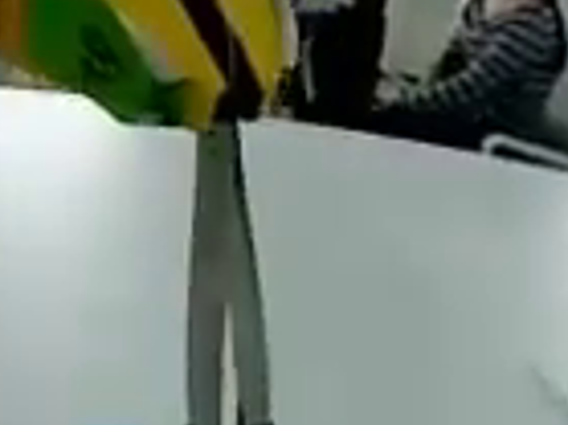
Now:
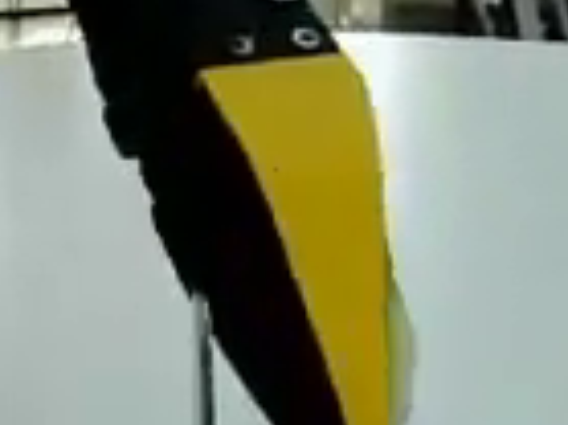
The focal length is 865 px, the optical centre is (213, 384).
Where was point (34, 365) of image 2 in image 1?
out of view
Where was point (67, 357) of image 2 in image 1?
out of view
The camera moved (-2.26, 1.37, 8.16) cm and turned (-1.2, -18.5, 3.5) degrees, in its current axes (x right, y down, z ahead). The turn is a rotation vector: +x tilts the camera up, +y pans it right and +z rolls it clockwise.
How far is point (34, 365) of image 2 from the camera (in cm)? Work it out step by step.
Same point in image 1: out of view, so can't triangulate
Depth ≈ 29.1 cm
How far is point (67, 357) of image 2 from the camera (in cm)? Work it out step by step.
Same point in image 1: out of view, so can't triangulate
Depth ≈ 29.4 cm
